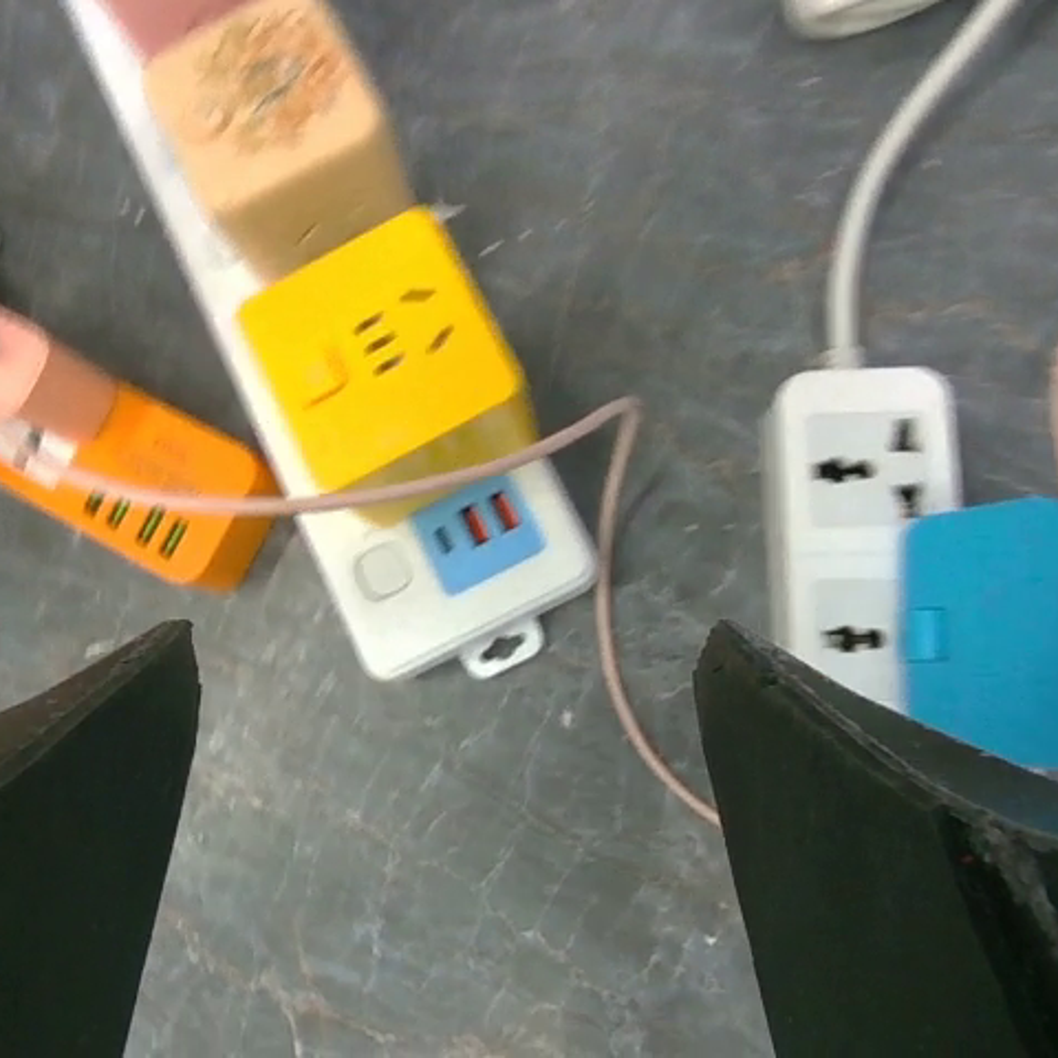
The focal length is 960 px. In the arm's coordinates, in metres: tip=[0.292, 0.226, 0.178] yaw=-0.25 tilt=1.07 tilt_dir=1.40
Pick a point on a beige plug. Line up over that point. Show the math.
Beige plug: pixel (263, 93)
Spot straight below the gripper: (528, 674)
Error right in the image ~ -0.063 m
Error up in the image ~ 0.154 m
Image right, in the arm's axes = (cos(yaw), sin(yaw)) = (cos(-0.25), sin(-0.25)) = (0.969, -0.247)
Image up, in the arm's axes = (-sin(yaw), cos(yaw)) = (0.247, 0.969)
Move = error right * image right + error up * image up = -0.063 * (0.969, -0.247) + 0.154 * (0.247, 0.969) = (-0.023, 0.165) m
Goal = tip + move = (0.292, 0.226) + (-0.023, 0.165) = (0.269, 0.391) m
Length of the move = sqrt((-0.023)**2 + 0.165**2) = 0.167 m
Lined up to begin with (within 0.02 m)? 0.167 >= 0.02, so no
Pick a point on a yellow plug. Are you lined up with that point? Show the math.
Yellow plug: pixel (386, 358)
Spot straight below the gripper: (528, 674)
Error right in the image ~ -0.028 m
Error up in the image ~ 0.077 m
Image right, in the arm's axes = (cos(yaw), sin(yaw)) = (cos(-0.25), sin(-0.25)) = (0.969, -0.247)
Image up, in the arm's axes = (-sin(yaw), cos(yaw)) = (0.247, 0.969)
Move = error right * image right + error up * image up = -0.028 * (0.969, -0.247) + 0.077 * (0.247, 0.969) = (-0.008, 0.082) m
Goal = tip + move = (0.292, 0.226) + (-0.008, 0.082) = (0.284, 0.308) m
Length of the move = sqrt((-0.008)**2 + 0.082**2) = 0.082 m
Lined up (within 0.02 m)? 0.082 >= 0.02, so no
